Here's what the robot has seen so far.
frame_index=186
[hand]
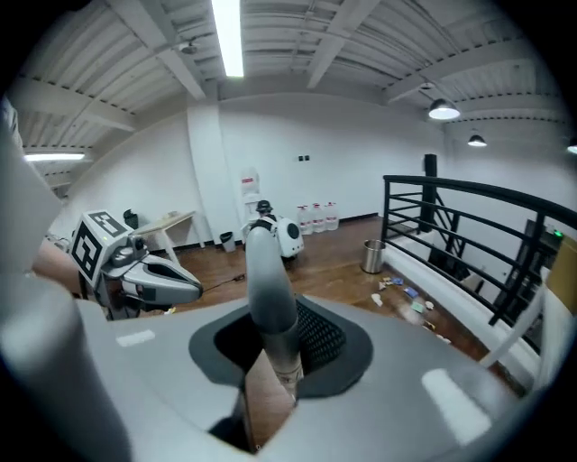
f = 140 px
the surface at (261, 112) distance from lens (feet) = 6.4
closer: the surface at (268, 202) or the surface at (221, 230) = surface at (268, 202)
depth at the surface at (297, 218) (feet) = 8.3
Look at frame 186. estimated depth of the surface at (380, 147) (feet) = 7.9
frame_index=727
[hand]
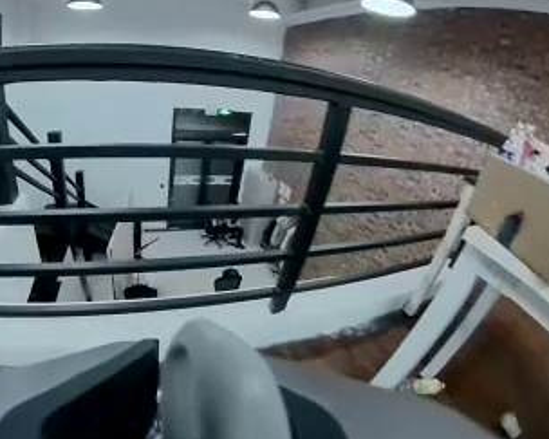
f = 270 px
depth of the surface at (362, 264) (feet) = 15.0
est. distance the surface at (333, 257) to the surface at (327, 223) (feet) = 2.1
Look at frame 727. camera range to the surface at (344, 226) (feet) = 16.1
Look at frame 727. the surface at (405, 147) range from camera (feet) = 12.6
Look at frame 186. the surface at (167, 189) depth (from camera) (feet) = 6.8
